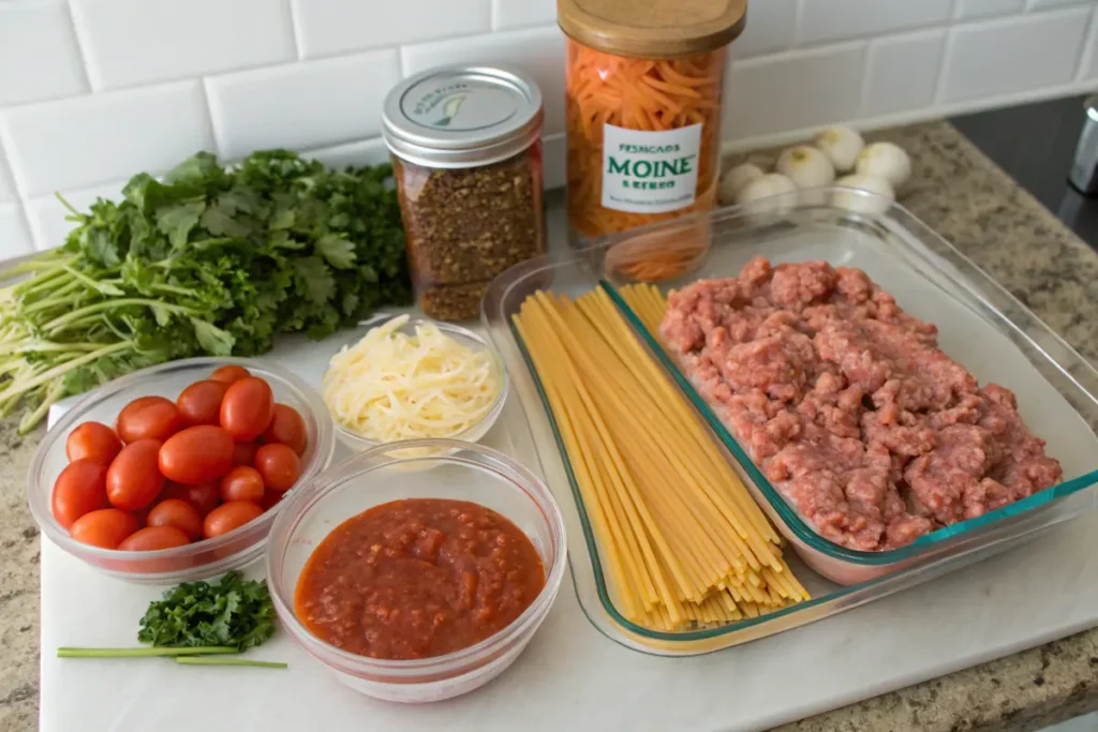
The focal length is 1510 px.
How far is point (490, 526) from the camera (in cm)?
72.2
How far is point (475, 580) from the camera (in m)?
0.69
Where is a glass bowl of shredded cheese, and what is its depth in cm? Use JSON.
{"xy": [413, 383], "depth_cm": 78.2}
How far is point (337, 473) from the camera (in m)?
0.75
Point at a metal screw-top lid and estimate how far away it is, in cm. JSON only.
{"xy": [462, 117], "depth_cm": 81.1}
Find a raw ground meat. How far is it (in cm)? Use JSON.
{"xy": [851, 402], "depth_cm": 75.5}
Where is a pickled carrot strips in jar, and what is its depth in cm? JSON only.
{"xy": [661, 130], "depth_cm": 81.8}
